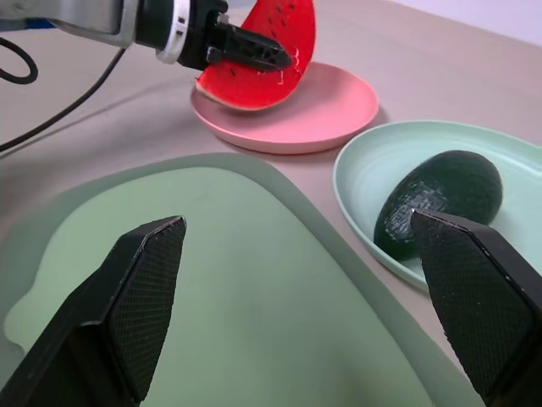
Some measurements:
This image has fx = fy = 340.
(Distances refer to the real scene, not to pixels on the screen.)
<question>how far between the spot at (169, 155) and the spot at (71, 165)
Reply in plain English.</question>
<answer>A straight line from the spot at (169, 155) to the spot at (71, 165) would be 0.084 meters long.</answer>
<question>Is the spot at (70, 253) nearer to the camera than the spot at (169, 155), or the other way round? Reply in plain English.</question>
<answer>Of the spot at (169, 155) and the spot at (70, 253), the shallower in depth is the spot at (70, 253).</answer>
<question>the spot at (38, 251) vs the spot at (449, 287), which is further away
Reply in plain English.</question>
<answer>Between the spot at (38, 251) and the spot at (449, 287), the more distant from the lens is the spot at (38, 251).</answer>
<question>Say which is more distant from the camera: the spot at (303, 210) or the spot at (71, 165). Reply in plain English.</question>
<answer>Between the spot at (303, 210) and the spot at (71, 165), the greater distance from the camera belongs to the spot at (71, 165).</answer>
<question>Check whether the distance from the camera to the spot at (227, 158) is below 0.53 meters.</question>
<answer>Yep.</answer>
<question>Distance of the spot at (70, 253) relative to the spot at (449, 287)? Reply in plain English.</question>
<answer>The straight-line distance between the spot at (449, 287) and the spot at (70, 253) is 0.217 meters.</answer>
